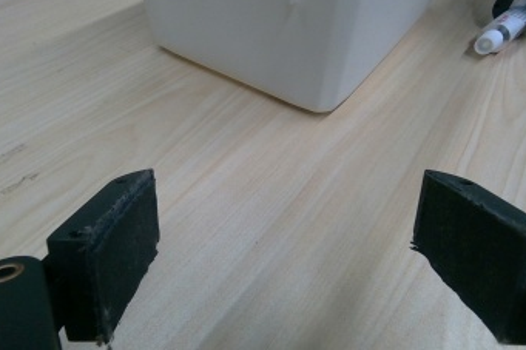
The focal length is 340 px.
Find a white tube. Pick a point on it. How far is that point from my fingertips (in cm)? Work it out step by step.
Where the fingertips would meet: pixel (286, 187), depth ≈ 11.4 cm
White tube: pixel (508, 25), depth ≈ 25.8 cm
Ahead = object depth - fingertip depth = 25.8 - 11.4 = 14.4 cm
Right of the fingertips ≈ 18.5 cm
Down from the fingertips ≈ -11.6 cm
Straight-line distance = sqrt(ahead^2 + right^2 + down^2) = sqrt(14.4^2 + 18.5^2 + (-11.6)^2) = 26.2 cm
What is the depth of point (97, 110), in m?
0.228
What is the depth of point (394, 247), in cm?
16.3
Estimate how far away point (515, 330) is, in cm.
6.7
